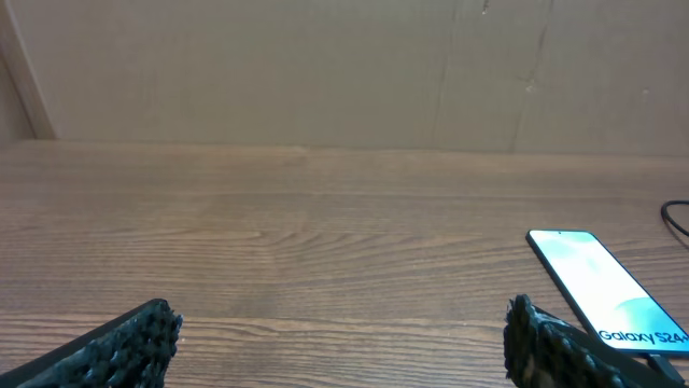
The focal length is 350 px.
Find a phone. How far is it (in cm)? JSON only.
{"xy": [598, 286], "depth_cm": 33.1}
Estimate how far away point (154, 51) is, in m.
0.556
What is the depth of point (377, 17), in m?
0.528
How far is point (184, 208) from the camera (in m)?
0.444
